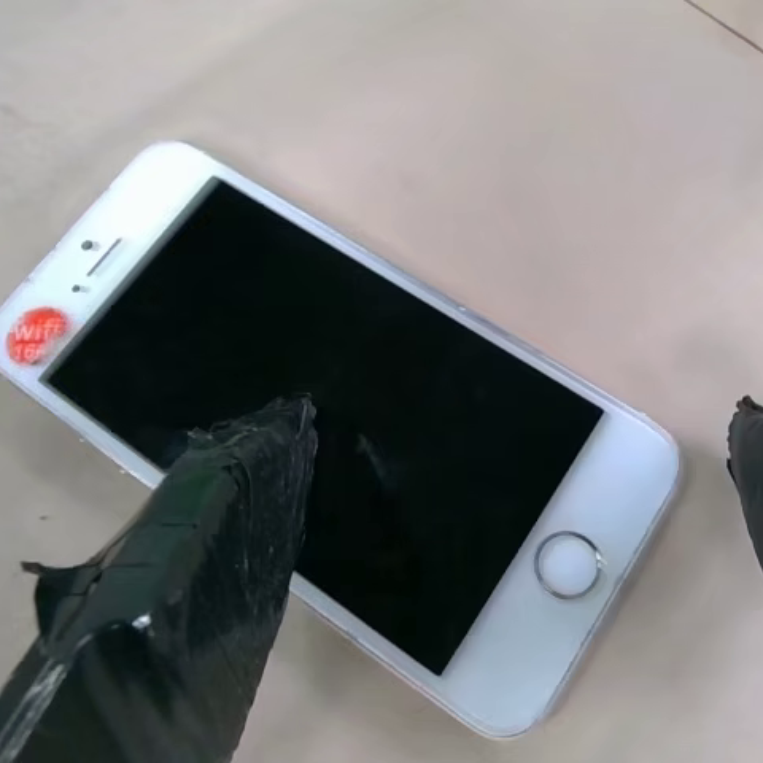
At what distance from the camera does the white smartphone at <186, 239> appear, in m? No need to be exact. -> 0.13m
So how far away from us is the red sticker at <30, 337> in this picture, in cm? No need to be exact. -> 13cm
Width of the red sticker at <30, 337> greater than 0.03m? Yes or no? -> no
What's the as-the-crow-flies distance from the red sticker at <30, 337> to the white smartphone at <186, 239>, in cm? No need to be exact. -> 4cm
